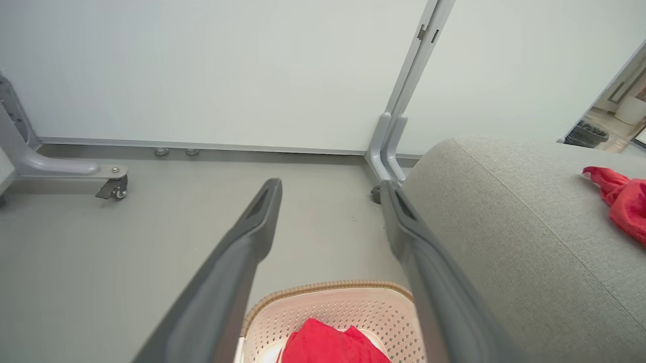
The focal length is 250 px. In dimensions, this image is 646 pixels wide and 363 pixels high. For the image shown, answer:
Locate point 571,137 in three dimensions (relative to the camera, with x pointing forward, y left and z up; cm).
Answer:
(115.6, -120.9, 17.7)

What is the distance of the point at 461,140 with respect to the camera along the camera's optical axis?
0.532 m

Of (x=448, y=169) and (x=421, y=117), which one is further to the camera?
(x=421, y=117)

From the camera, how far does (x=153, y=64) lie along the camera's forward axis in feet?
1.835

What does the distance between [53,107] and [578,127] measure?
1.954 metres

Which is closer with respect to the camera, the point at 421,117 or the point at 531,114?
the point at 421,117

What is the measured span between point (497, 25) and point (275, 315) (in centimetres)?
94.1

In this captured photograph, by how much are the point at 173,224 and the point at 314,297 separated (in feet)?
1.324

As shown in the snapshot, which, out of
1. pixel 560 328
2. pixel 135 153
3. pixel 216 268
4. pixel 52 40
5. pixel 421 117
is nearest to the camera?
pixel 216 268

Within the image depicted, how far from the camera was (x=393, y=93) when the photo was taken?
779 mm

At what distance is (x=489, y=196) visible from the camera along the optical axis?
42.6 centimetres

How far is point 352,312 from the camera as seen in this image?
1.484 ft

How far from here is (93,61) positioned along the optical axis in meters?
0.523

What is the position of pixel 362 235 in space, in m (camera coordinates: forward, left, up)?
(0.695, -0.111, -0.171)

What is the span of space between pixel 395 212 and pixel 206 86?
671 mm

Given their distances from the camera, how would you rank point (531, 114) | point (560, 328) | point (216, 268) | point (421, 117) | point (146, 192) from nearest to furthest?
point (216, 268) < point (560, 328) < point (146, 192) < point (421, 117) < point (531, 114)

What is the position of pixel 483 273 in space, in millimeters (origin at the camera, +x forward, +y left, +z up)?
(406, -266, -166)

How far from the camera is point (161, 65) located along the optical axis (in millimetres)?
567

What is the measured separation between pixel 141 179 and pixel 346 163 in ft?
2.132

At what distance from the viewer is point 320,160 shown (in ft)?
3.006

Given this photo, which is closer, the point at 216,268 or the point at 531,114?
the point at 216,268

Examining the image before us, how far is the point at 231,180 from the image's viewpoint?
0.747 metres

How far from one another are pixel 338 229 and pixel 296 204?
14.3 centimetres
